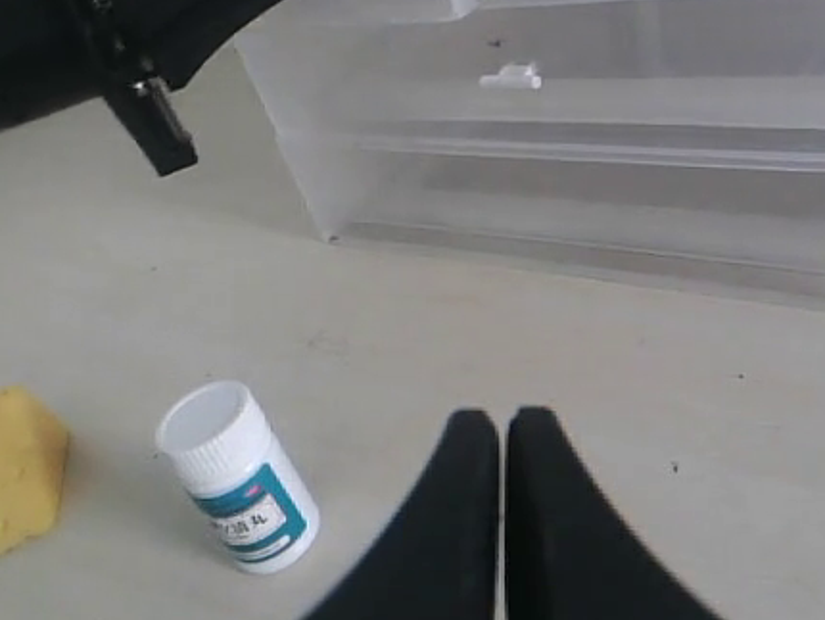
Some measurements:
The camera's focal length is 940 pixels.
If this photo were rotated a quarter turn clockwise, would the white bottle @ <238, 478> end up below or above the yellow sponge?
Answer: below
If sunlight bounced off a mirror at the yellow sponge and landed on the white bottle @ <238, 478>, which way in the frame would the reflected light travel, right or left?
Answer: right
